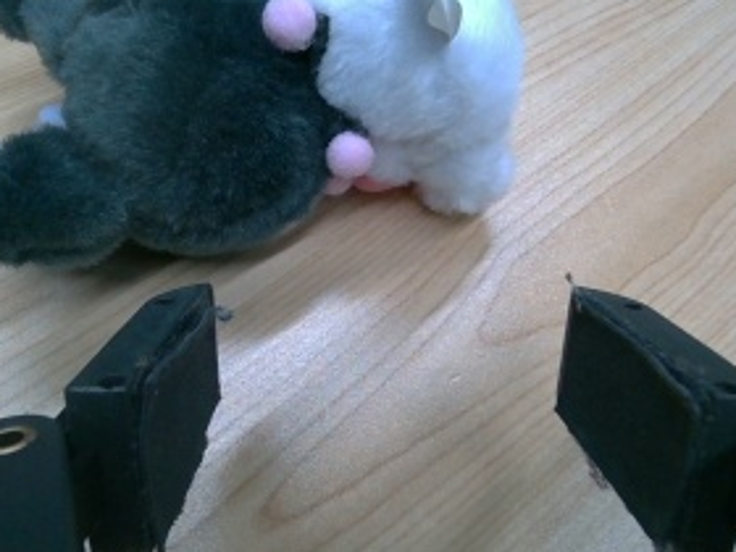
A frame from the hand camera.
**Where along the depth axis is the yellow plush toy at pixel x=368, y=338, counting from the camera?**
Not in view.

**Going by depth from the camera, is the point at x=490, y=424 the nearer one relative to the point at x=605, y=387?**
Nope.

**Find the plush toy. Give the pixel, then the depth in inches.**
x=214, y=122, 4.1 inches

